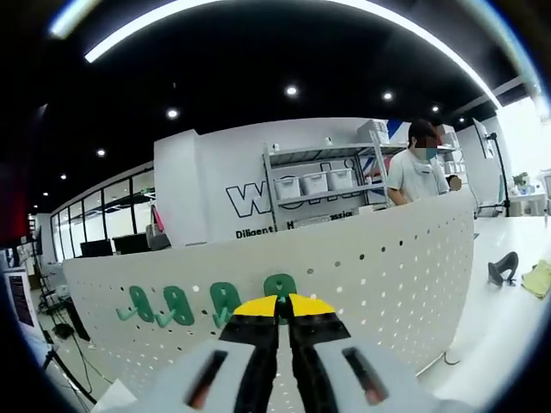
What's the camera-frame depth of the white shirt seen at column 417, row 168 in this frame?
The z-distance from the camera to the white shirt seen at column 417, row 168 is 1179mm.

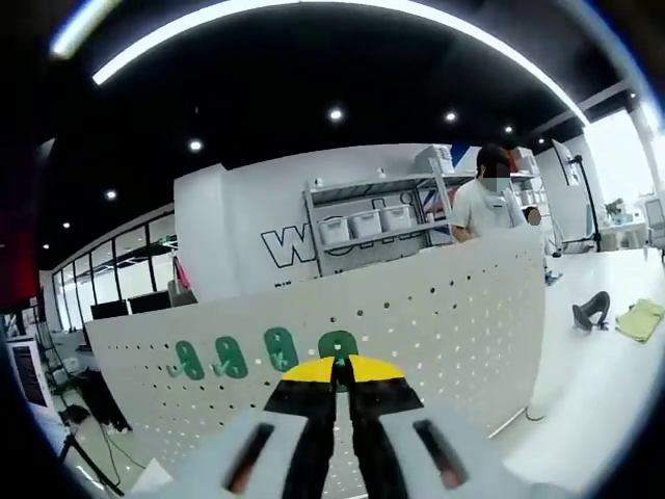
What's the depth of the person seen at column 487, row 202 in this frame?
The z-distance from the camera to the person seen at column 487, row 202 is 1244mm.

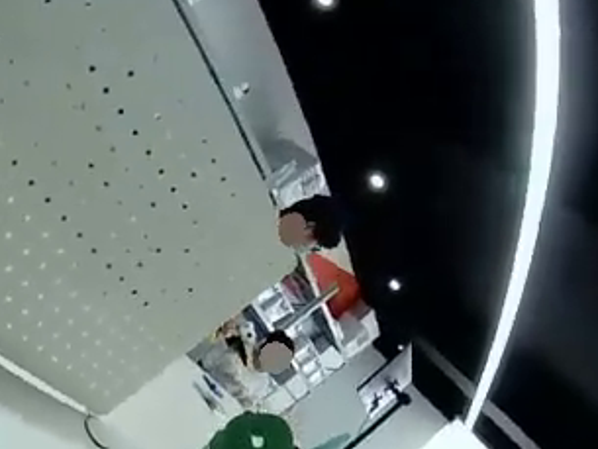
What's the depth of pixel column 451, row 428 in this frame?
The z-distance from the camera to pixel column 451, row 428 is 4977mm.

